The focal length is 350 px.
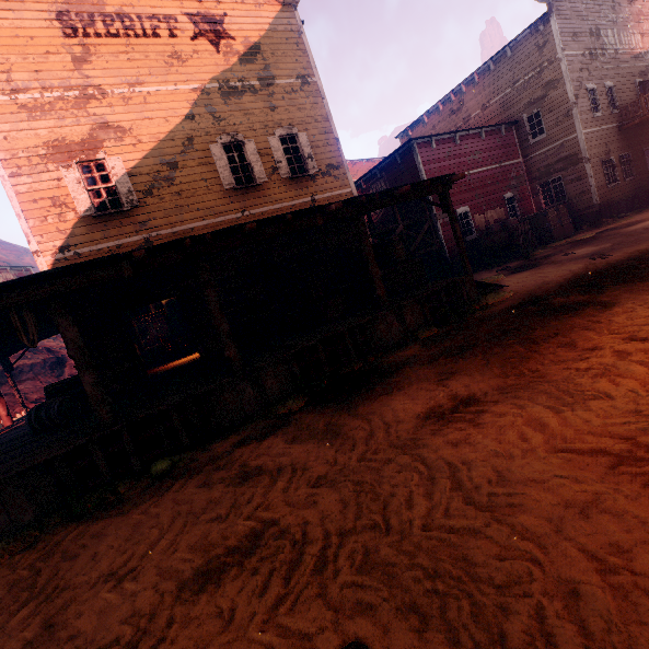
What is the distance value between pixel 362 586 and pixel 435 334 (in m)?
6.88

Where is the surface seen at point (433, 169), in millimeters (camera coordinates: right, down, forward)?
(5494, -7810, 17674)

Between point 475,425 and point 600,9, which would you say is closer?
point 475,425

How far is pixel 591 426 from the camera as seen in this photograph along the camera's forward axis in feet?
11.2

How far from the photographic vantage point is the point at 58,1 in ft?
30.3

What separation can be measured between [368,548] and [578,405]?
273cm

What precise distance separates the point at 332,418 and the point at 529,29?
949 inches

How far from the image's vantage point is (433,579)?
2.40 metres

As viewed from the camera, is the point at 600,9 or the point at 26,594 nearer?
the point at 26,594

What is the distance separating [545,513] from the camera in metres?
2.63

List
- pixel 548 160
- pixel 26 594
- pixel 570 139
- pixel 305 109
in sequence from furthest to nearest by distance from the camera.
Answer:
pixel 548 160, pixel 570 139, pixel 305 109, pixel 26 594

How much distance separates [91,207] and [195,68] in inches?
214

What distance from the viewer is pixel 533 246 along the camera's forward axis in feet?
56.9

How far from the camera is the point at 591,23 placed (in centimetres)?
1938

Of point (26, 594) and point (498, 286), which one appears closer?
point (26, 594)

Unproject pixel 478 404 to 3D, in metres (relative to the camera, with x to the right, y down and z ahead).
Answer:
(2.00, 1.03, 4.54)

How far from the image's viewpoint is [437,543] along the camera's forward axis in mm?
2699

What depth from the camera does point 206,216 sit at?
421 inches

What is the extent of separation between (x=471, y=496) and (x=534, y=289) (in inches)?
338

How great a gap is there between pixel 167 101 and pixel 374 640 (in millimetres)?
12810

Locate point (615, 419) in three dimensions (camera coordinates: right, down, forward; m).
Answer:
(2.79, 0.91, 3.38)

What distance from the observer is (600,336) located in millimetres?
5381

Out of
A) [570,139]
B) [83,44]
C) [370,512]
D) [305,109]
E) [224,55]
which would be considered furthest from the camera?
[570,139]
